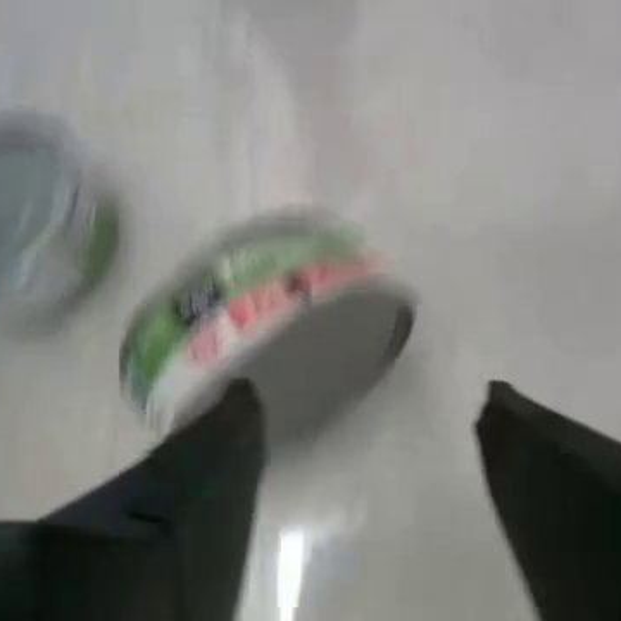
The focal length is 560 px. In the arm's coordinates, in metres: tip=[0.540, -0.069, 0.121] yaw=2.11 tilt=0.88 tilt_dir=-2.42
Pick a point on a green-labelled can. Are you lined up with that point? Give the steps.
Green-labelled can: at (269, 319)
Spot straight below the gripper: (408, 503)
Offset right in the image ≈ -0.024 m
Offset up in the image ≈ 0.027 m
Image right, in the arm's axes = (cos(yaw), sin(yaw)) = (cos(2.11), sin(2.11)) = (-0.513, 0.858)
Image up, in the arm's axes = (-sin(yaw), cos(yaw)) = (-0.858, -0.513)
Move = offset right × image right + offset up × image up = -0.024 × (-0.513, 0.858) + 0.027 × (-0.858, -0.513) = (-0.011, -0.034) m
New position = tip + move = (0.540, -0.069) + (-0.011, -0.034) = (0.529, -0.103) m
Distance to move = √((-0.011)² + (-0.034)²) = 0.036 m
Lined up (within 0.02 m)? 0.036 ≥ 0.02, so no
